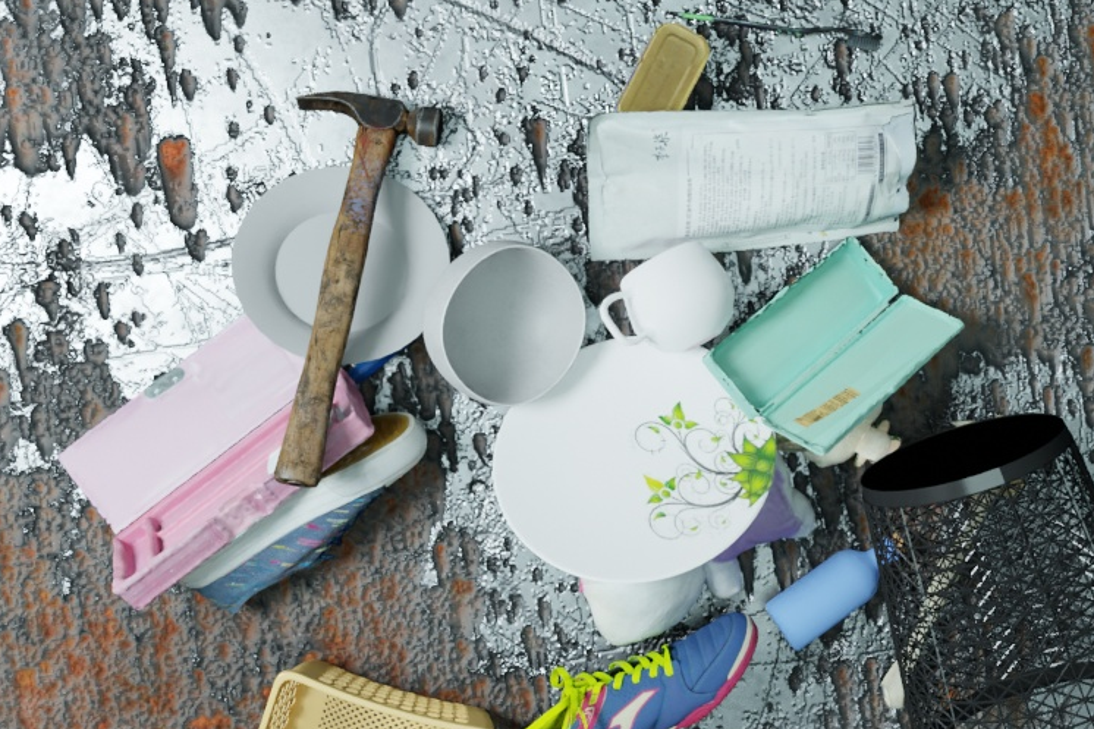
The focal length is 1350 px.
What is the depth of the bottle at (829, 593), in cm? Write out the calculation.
Edges: (777, 627), (876, 558)
Actual size across the line of sight ≈ 10.4 cm
Size in the image = √((876 − 777)² + (627 − 558)²) = 121 px
Depth = focal length × actual size / size in the image = 1350 × 10.4 / 121 = 116.0 cm
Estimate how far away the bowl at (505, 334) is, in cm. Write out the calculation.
Edges: (423, 324), (587, 324)
Actual size across the line of sight ≈ 13.4 cm
Size in the image = 587 − 423 = 164 px
Depth = focal length × actual size / size in the image = 1350 × 13.4 / 164 = 110.3 cm
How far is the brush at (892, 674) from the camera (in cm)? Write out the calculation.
Edges: (995, 469), (890, 711)
Actual size across the line of sight ≈ 22.7 cm
Size in the image = √((995 − 890)² + (711 − 469)²) = 264 px
Depth = focal length × actual size / size in the image = 1350 × 22.7 / 264 = 116.1 cm
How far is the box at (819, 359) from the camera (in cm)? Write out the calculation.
Edges: (748, 416), (890, 278)
Actual size across the line of sight ≈ 16.2 cm
Size in the image = √((890 − 748)² + (416 − 278)²) = 198 px
Depth = focal length × actual size / size in the image = 1350 × 16.2 / 198 = 110.5 cm
